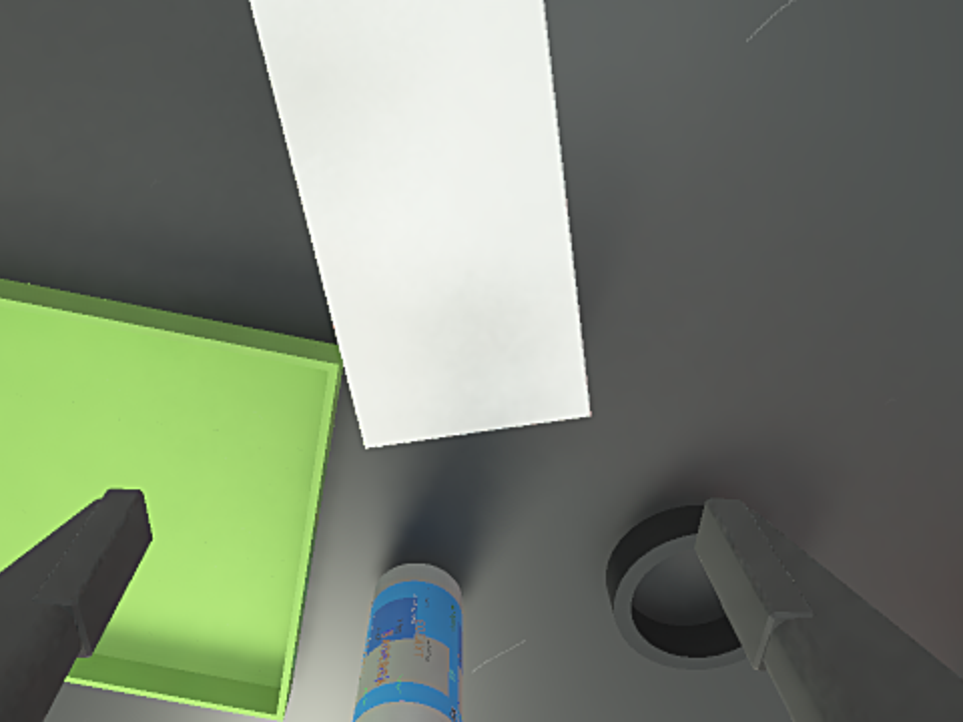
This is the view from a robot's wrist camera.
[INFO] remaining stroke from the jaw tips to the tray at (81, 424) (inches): 9.1
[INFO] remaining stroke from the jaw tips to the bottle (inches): 6.2
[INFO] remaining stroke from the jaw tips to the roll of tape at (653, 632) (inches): 8.0
